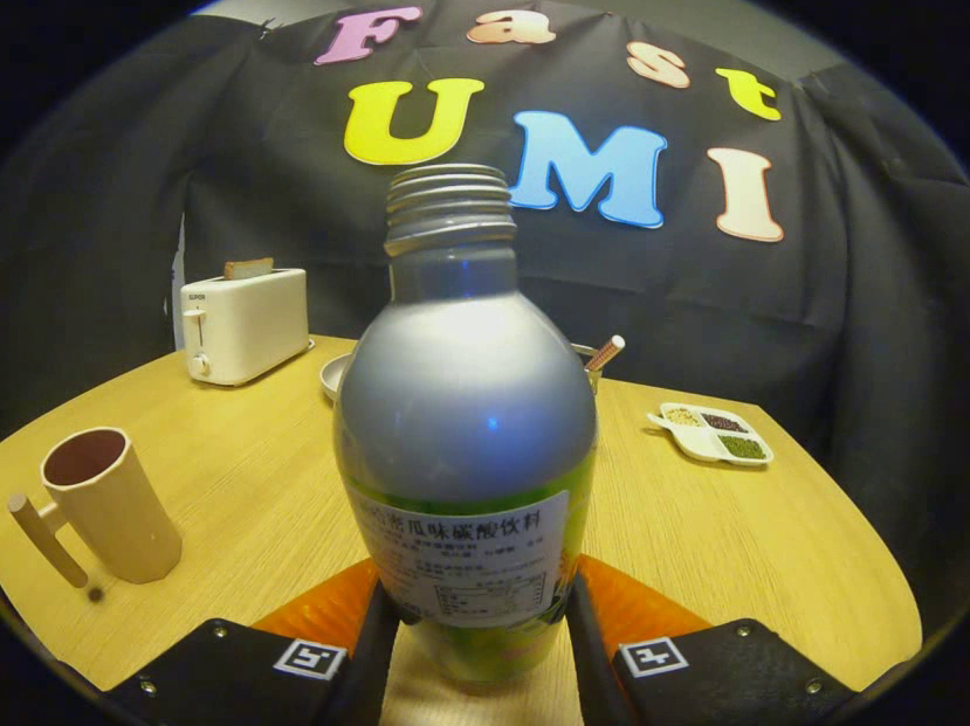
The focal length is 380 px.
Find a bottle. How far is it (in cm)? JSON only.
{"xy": [467, 438], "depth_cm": 6.8}
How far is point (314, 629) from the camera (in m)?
0.081
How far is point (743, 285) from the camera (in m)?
0.581
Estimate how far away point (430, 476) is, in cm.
6.9
